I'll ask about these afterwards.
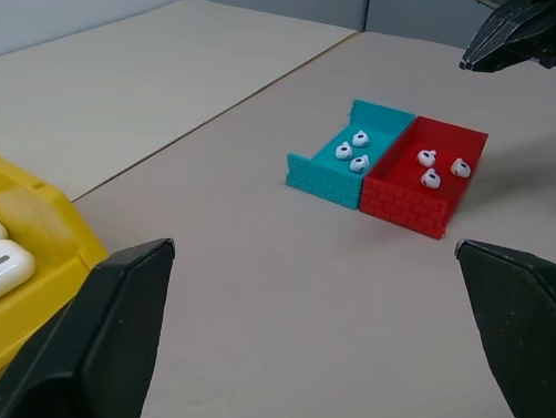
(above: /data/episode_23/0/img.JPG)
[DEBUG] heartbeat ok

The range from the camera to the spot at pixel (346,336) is 25.6 cm.
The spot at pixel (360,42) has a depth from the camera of 72.7 cm.
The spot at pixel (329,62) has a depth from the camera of 64.7 cm.
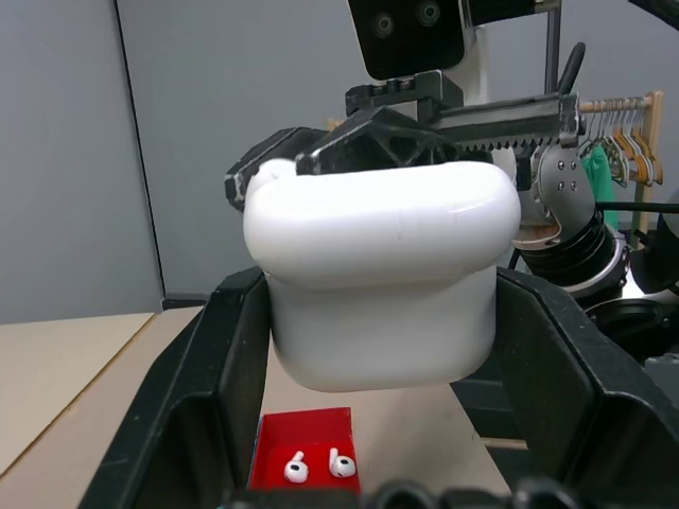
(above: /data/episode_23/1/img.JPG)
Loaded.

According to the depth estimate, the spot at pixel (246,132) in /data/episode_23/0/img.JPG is 46.6 cm from the camera.
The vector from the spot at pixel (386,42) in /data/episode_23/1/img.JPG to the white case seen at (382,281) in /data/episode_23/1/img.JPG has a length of 10.5 cm.
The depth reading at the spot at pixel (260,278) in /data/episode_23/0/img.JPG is 29.4 cm.
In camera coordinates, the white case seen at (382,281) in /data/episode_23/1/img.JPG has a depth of 7.9 cm.
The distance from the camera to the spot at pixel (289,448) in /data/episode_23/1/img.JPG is 33.7 cm.
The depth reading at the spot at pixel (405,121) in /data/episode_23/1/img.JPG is 10.7 cm.
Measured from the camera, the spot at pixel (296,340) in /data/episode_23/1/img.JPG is 9.1 cm away.
